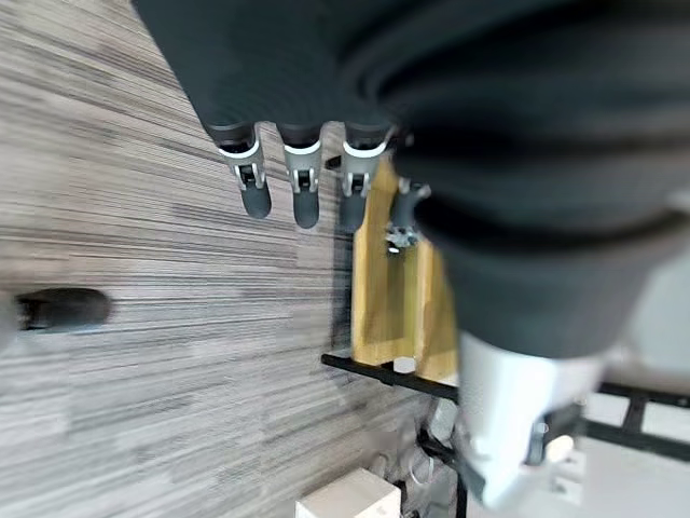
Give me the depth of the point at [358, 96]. 2.7 inches
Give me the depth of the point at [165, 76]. 21.9 inches
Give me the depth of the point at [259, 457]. 29.1 inches
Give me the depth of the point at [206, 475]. 25.9 inches
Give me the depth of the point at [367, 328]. 32.9 inches
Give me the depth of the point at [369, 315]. 32.9 inches
